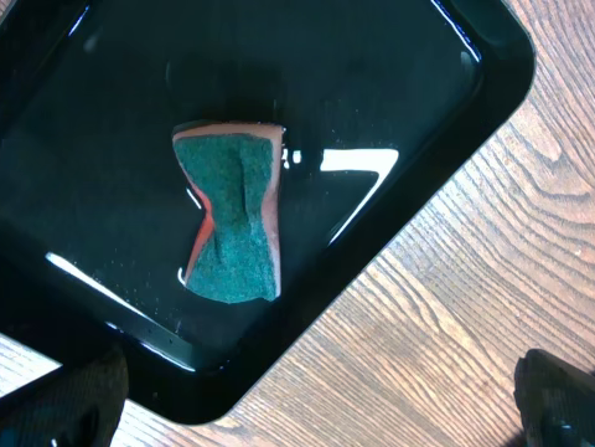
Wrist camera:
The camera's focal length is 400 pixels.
Input: i need the depth for the surface at x=262, y=230
Output: It's 210 millimetres away.
Input: The surface at x=560, y=174 or the black tray at x=458, y=137: which one is nearer the camera?
Output: The black tray at x=458, y=137 is the nearer one.
Input: Find the depth of the surface at x=143, y=214.
Output: The surface at x=143, y=214 sits about 228 millimetres away.
Input: how far between the surface at x=573, y=112 and the black tray at x=458, y=137
Output: 87 millimetres or so.
Input: If you stretched a string from the surface at x=262, y=230 straight to the surface at x=560, y=174, how long would it be?
Output: The distance is about 193 millimetres.
Input: what is distance of the surface at x=320, y=296 to the camera
Output: About 222 millimetres from the camera.
Input: camera to the surface at x=573, y=112 distance pls
Output: Its depth is about 234 millimetres.
